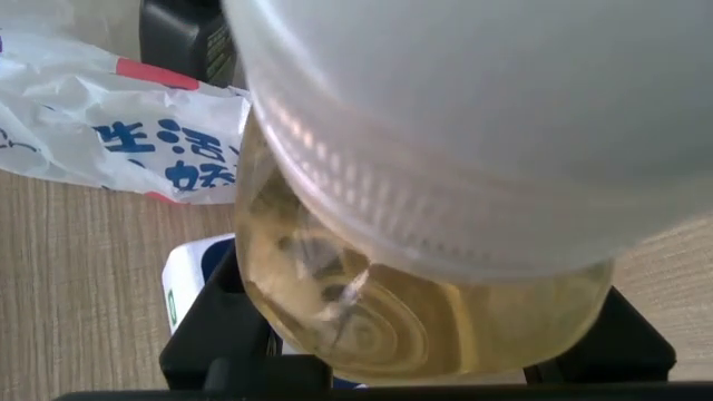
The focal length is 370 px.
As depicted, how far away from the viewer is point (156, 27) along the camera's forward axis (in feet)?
0.60

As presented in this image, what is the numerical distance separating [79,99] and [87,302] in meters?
0.12

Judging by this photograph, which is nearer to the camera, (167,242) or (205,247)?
(205,247)

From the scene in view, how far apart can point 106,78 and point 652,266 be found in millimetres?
413

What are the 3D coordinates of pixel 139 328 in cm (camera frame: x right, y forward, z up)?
(-12.0, 20.1, -7.0)

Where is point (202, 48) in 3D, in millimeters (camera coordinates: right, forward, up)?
(-80, 187, 79)

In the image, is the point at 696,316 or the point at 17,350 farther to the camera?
the point at 696,316

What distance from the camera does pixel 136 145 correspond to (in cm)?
16.3

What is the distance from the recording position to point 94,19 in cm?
25.8

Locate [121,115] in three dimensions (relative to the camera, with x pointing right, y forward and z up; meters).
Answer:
(-0.093, 0.144, 0.034)

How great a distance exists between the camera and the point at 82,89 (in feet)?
0.43

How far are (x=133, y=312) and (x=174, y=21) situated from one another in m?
0.16

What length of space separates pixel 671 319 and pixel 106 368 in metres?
0.42

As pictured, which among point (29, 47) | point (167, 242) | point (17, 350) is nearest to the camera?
point (29, 47)

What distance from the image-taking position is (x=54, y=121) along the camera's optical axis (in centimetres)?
18.2

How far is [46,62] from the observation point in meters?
0.12

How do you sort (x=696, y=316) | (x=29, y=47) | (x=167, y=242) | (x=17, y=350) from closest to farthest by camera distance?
(x=29, y=47) → (x=17, y=350) → (x=167, y=242) → (x=696, y=316)

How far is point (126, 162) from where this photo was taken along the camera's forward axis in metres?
0.18

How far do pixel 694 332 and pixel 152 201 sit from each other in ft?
1.41

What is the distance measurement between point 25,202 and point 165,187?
0.08m

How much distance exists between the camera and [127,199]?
0.740 feet

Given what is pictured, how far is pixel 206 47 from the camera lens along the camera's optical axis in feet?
0.62

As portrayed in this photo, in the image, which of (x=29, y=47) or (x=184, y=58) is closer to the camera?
(x=29, y=47)
